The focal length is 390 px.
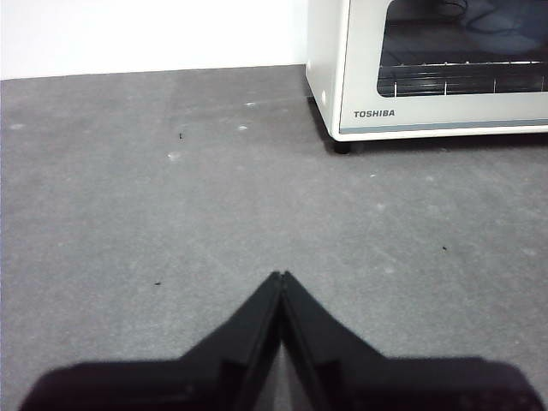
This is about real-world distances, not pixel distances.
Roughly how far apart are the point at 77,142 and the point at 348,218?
31.9 centimetres

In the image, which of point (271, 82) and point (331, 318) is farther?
point (271, 82)

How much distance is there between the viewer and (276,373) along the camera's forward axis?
0.710 feet

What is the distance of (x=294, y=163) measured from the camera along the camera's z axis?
40.6cm

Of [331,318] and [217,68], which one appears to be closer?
[331,318]

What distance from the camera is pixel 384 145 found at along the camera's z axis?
436mm

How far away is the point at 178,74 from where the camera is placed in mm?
640

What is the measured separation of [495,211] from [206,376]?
344 millimetres

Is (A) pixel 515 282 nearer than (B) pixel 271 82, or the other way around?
(A) pixel 515 282

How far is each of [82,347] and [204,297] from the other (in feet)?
0.25

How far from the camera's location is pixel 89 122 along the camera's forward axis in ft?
1.59

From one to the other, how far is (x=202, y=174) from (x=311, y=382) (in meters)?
0.33

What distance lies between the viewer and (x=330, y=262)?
11.32 inches

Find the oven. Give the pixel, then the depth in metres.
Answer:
(428,69), 0.365 metres

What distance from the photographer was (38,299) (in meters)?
0.26

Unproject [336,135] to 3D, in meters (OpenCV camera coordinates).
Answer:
(0.056, -0.071, 0.392)

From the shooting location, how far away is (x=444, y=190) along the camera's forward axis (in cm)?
36.4

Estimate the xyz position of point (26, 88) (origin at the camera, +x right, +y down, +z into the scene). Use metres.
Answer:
(-0.381, -0.176, 0.585)
